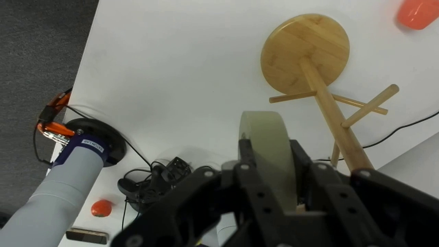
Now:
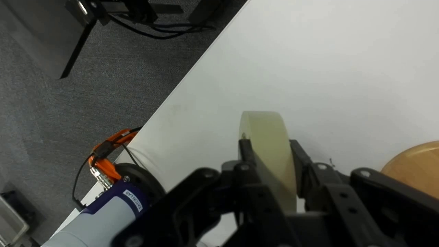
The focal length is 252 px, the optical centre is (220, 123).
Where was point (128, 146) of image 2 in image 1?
[69, 104]
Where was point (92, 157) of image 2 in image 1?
[40, 124]
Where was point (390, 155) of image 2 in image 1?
[263, 41]
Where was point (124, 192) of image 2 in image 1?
[82, 142]
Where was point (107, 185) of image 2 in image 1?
[64, 142]
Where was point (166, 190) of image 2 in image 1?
[119, 129]
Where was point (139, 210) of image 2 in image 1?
[101, 151]
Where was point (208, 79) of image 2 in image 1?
[113, 21]
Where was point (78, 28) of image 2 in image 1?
out of view
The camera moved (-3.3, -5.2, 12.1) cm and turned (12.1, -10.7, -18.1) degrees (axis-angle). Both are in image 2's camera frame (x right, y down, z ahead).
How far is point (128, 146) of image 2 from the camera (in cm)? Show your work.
Same point in image 1: (69, 104)
Lens distortion: small
With the camera's turn undone = (69, 104) rotated by (-12.1, 10.7, 18.1) degrees = (132, 121)
Parallax in y = 121 - 146 = -25 px
Pixels from centre = 121 - 123 = -2 px
Depth = (focal length × move down - pixels from centre × move ahead) / parallax = (252 × (-5.2) - (-2) × 12.1) / (-25) = (-1310.4 - (-24.2)) / (-25) = -1286.2 / (-25) = 51.4 cm
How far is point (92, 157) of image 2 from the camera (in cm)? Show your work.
Same point in image 1: (40, 124)
Lens distortion: small
With the camera's turn undone = (40, 124) rotated by (-12.1, 10.7, 18.1) degrees = (102, 130)
Parallax in y = 130 - 157 = -27 px
Pixels from centre = 130 - 123 = 7 px
Depth = (focal length × move down - pixels from centre × move ahead) / parallax = (252 × (-5.2) - 7 × 12.1) / (-27) = (-1310.4 - 84.7) / (-27) = -1395.1 / (-27) = 51.7 cm
